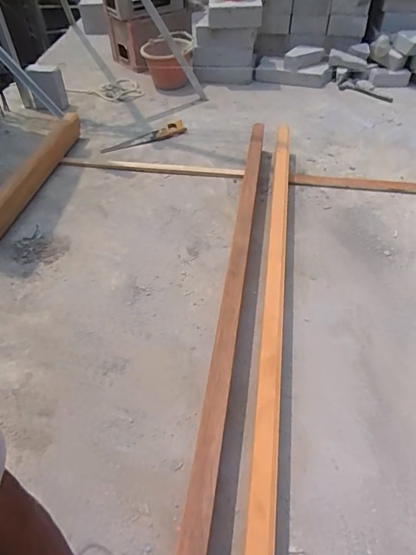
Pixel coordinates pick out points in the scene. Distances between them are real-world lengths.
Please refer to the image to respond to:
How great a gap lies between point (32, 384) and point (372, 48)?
2296 mm

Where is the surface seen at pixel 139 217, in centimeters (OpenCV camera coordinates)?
(-25.0, -23.2, 141.8)

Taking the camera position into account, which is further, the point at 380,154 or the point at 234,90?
the point at 234,90

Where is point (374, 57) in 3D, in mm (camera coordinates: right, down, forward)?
(913, -1222, 2069)

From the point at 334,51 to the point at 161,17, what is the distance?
103.6 centimetres

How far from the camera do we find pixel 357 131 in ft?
5.846

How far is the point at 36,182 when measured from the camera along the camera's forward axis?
1454 millimetres

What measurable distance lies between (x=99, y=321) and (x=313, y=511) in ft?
2.265

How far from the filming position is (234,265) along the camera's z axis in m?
1.090

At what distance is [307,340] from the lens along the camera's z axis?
1069mm

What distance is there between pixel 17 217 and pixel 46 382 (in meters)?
0.694

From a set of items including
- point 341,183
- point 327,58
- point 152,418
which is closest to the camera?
point 152,418

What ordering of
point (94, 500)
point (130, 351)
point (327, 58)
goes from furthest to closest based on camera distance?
point (327, 58) → point (130, 351) → point (94, 500)

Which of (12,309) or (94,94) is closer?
(12,309)

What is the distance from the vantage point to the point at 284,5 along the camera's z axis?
2042 millimetres

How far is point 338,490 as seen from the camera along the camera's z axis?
845 mm

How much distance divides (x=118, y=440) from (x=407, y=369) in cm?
72.3

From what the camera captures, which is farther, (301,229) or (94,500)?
(301,229)

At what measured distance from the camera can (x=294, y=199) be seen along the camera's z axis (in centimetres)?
147.7

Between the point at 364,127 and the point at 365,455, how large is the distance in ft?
4.931

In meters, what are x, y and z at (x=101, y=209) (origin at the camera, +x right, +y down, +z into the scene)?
(-0.402, -0.268, 1.459)

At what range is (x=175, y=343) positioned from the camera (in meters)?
1.081

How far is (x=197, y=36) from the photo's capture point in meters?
2.023
